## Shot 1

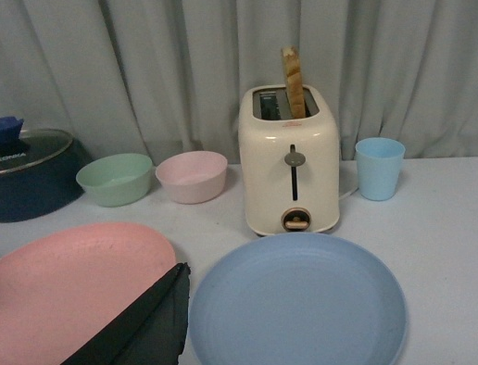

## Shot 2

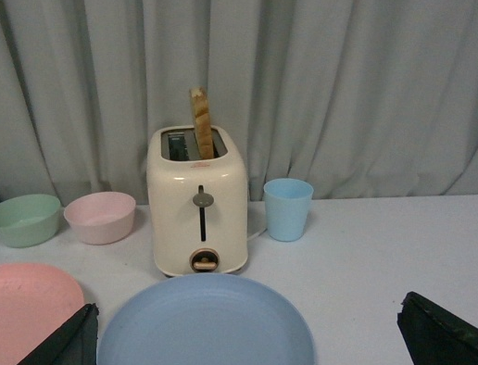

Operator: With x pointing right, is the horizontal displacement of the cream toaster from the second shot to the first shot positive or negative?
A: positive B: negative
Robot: A
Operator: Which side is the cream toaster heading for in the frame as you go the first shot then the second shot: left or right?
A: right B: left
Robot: B
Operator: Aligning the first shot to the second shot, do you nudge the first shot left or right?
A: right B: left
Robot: B
